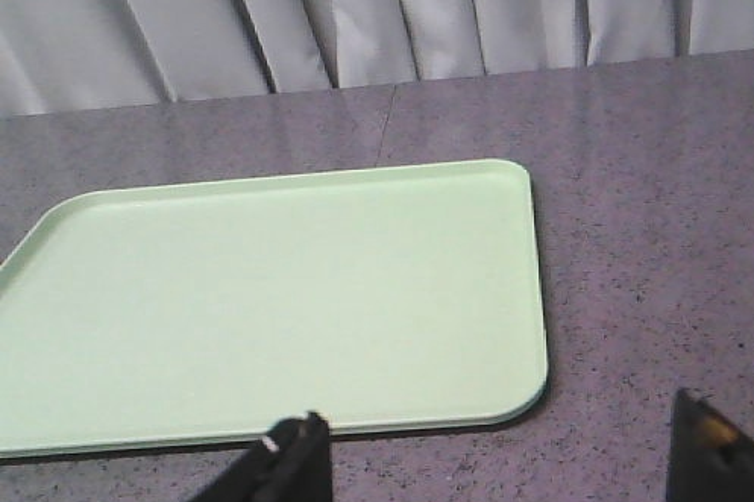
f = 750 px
Input: In image terms, is the tray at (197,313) left of the end effector?
A) No
B) Yes
Output: B
Input: In the direction the gripper is pointing, how far off is the tray?
A) 33.5 centimetres
B) 55.0 centimetres
C) 90.3 centimetres
Output: A
